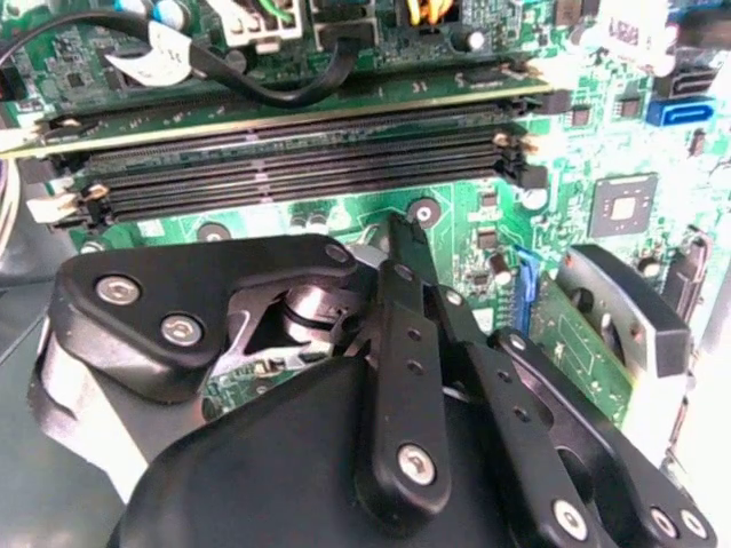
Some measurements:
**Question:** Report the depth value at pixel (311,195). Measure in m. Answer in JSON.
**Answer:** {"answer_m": 0.15}

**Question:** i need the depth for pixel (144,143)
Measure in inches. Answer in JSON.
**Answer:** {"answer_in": 5}

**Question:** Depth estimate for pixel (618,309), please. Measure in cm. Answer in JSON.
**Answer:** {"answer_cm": 12}

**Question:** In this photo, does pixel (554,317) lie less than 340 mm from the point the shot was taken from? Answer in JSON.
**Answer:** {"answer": true}

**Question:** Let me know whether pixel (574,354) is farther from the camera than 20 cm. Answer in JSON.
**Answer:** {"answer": false}

